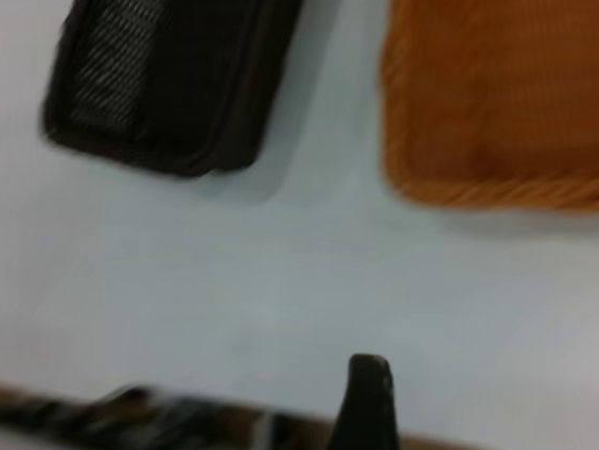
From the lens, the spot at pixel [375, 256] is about 49 centimetres away.
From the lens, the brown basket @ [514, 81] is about 47 centimetres away.
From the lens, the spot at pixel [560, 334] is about 42 centimetres away.
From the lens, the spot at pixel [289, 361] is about 51 centimetres away.
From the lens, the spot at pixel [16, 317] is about 67 centimetres away.
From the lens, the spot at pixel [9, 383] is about 65 centimetres away.
